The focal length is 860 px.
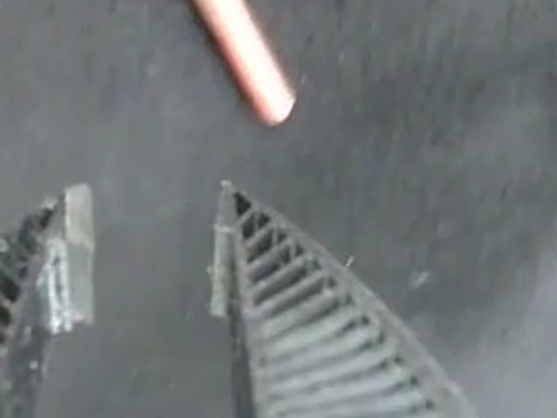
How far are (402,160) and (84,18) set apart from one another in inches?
3.26

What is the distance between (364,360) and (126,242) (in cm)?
10.9

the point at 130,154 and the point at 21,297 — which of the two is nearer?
the point at 21,297

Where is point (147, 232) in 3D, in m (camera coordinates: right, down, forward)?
(-0.030, 0.006, 0.197)

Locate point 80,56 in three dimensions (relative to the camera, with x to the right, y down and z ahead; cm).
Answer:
(-4.1, -3.2, 17.6)

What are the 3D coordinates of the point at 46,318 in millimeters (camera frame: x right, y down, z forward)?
(-31, 15, 115)

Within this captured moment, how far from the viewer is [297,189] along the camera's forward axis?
20.4cm

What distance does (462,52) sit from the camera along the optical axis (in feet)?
0.666

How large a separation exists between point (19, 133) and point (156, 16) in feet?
0.127

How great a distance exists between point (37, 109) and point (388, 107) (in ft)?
0.263

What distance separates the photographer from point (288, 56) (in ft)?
0.623

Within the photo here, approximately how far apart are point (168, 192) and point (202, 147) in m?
0.013

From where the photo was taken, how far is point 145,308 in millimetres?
206

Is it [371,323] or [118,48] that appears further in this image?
[118,48]

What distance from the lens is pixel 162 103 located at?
18.6cm

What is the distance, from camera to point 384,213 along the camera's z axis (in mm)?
214

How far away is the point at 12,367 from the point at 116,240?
0.098 m

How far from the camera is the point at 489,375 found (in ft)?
0.802

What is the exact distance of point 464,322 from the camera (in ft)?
0.771

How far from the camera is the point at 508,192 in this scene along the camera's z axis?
0.223 m

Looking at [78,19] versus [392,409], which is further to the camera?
[78,19]
